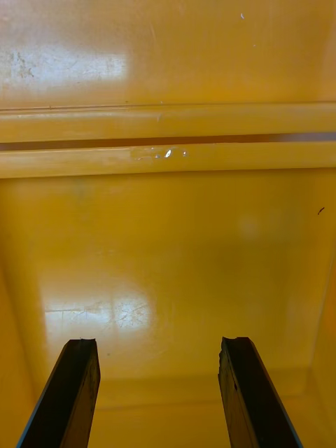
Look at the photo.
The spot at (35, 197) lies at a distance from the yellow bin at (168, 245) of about twelve centimetres.
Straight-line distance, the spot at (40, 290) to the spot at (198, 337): sixteen centimetres.
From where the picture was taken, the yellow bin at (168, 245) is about twenty-four centimetres away.
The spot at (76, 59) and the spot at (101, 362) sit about twenty-seven centimetres from each other.
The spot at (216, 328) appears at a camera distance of twenty-seven centimetres.
